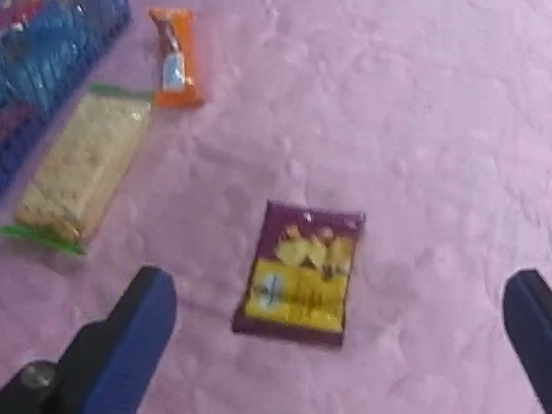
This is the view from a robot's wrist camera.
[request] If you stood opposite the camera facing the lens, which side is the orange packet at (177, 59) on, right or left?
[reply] Right.
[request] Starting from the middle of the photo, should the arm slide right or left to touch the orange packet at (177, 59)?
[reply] Left.
